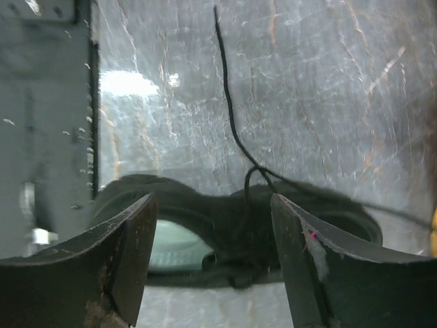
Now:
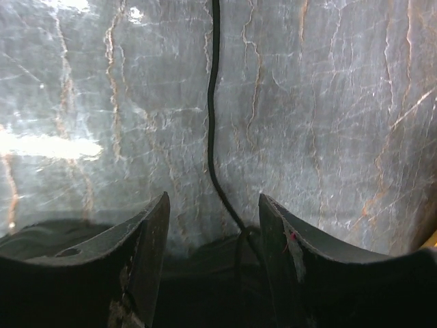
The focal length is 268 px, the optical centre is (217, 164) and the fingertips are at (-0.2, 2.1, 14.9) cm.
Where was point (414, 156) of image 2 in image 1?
[399, 112]
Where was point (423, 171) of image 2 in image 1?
[415, 124]
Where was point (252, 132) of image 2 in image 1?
[254, 108]
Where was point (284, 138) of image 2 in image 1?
[278, 110]
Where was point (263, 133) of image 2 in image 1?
[262, 108]
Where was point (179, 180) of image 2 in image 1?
[210, 145]
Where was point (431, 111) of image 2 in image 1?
[402, 75]
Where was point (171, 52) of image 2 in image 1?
[194, 68]
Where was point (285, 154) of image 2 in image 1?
[282, 121]
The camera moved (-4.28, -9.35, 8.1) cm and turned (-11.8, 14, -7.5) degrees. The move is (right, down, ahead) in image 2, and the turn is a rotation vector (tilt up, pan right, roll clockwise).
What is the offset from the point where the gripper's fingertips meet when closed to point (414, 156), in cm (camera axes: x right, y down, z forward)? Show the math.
Match in image 1: (399, 112)
Lens distortion: small
Without the rotation = (399, 112) rotated by (11.8, -14, 7.5) degrees = (330, 81)
Disparity in x = 330 - 414 = -84 px
Pixels from centre = 330 - 217 = 113 px
Depth = (focal length · move right - pixels from centre · move ahead) / disparity = (268 · (-4.28) - 113 · 8.1) / (-84) = (-1147.04 - 915.3) / (-84) = -2062.34 / (-84) = 24.6 cm
Right of the camera ≈ 18.4 cm
Down from the camera ≈ -0.8 cm
Offset = (right, down, depth) - fingertips = (18.4, -0.8, 24.6) - (-0.2, 2.1, 14.9) = (18.6, -2.9, 9.7) cm
Between the fingers? no
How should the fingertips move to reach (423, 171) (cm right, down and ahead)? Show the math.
Match in image 1: (415, 124)
Lens distortion: small
Without the rotation = (415, 124) rotated by (11.8, -14, 7.5) degrees = (340, 95)
Disparity in x = 340 - 423 = -83 px
Pixels from centre = 340 - 217 = 123 px
Depth = (focal length · move right - pixels from centre · move ahead) / disparity = (268 · (-4.28) - 123 · 8.1) / (-83) = (-1147.04 - 996.3) / (-83) = -2143.34 / (-83) = 25.8 cm
Right of the camera ≈ 20.1 cm
Down from the camera ≈ 0.7 cm
Offset = (right, down, depth) - fingertips = (20.1, 0.7, 25.8) - (-0.2, 2.1, 14.9) = (20.3, -1.4, 10.9) cm
Between the fingers? no
